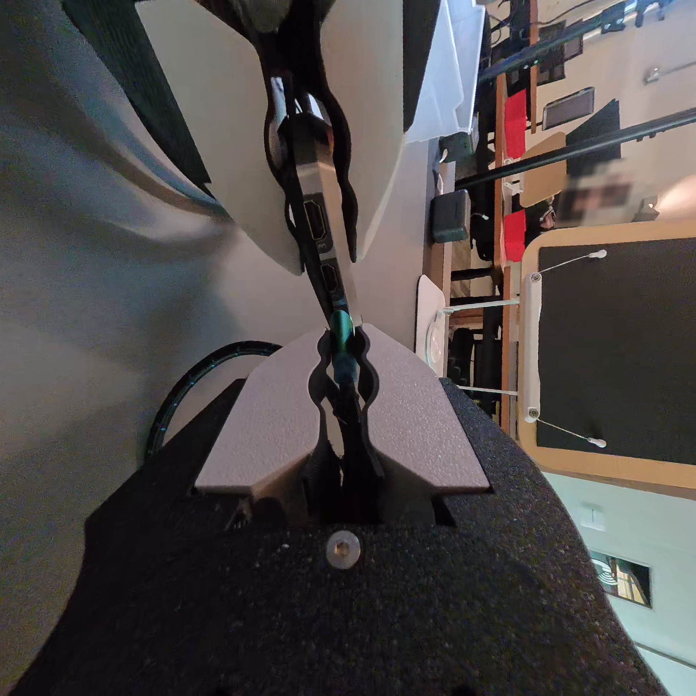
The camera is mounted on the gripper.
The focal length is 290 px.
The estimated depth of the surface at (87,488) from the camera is 0.124 m.
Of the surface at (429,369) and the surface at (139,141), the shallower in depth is the surface at (429,369).
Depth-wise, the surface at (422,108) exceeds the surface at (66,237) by 0.160 m.
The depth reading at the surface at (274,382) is 0.092 m.
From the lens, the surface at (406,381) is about 0.094 m away.
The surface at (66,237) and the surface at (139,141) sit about 0.059 m from each other.
